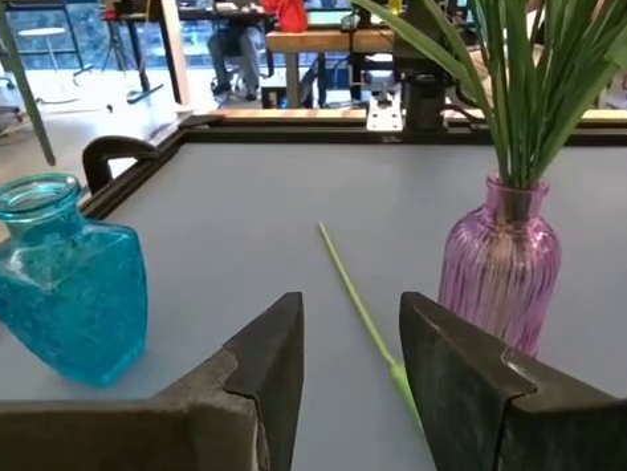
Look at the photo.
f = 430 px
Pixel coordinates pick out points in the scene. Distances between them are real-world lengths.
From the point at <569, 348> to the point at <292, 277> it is 212 mm.
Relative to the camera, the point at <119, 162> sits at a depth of 582 mm.
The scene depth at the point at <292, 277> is 368 mm.
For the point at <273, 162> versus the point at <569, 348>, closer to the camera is the point at <569, 348>.
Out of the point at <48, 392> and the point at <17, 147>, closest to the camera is the point at <48, 392>.
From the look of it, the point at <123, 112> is 3751 mm from the camera.
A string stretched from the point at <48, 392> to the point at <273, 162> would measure 390 mm.
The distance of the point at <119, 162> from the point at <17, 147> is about 3244 mm.
